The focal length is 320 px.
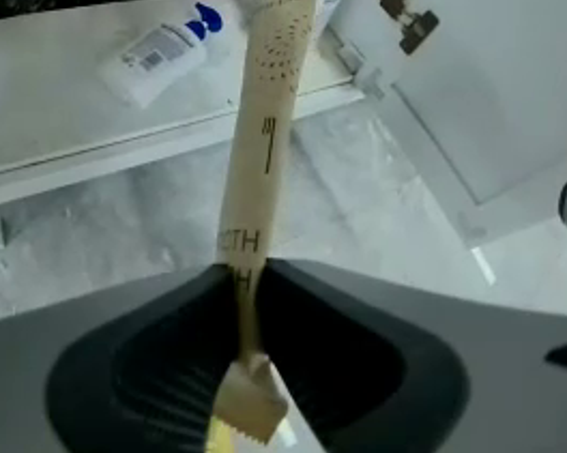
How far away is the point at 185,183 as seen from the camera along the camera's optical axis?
54.4 centimetres

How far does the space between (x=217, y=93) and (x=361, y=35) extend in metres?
0.234

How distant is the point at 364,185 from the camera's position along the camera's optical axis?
66.2cm

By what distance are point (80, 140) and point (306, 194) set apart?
1.340ft

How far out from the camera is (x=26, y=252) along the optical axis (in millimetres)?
437

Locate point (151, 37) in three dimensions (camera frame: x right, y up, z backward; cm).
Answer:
(-14.8, 20.3, -29.8)

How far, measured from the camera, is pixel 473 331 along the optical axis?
6.3 centimetres

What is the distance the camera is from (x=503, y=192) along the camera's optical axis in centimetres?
35.4

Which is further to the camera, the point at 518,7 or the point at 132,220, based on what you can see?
the point at 132,220

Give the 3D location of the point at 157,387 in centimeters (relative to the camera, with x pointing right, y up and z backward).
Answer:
(-3.1, -4.5, -8.6)

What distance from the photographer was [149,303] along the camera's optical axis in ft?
0.298

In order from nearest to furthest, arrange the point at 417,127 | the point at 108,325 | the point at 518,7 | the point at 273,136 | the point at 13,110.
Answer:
the point at 108,325
the point at 273,136
the point at 518,7
the point at 13,110
the point at 417,127

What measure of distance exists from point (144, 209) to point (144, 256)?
0.251ft

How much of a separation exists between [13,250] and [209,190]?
0.334 m

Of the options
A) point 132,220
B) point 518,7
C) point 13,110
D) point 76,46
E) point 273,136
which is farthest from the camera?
point 132,220

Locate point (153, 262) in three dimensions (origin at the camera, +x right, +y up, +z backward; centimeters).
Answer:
(-20.2, -6.5, -51.0)

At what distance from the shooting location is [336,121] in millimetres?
676

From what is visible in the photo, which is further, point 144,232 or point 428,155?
point 144,232

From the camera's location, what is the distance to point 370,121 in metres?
0.712

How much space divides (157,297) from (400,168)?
0.696 meters

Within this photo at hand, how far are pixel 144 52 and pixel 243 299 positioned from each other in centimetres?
29.9

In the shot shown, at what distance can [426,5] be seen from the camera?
0.994 feet
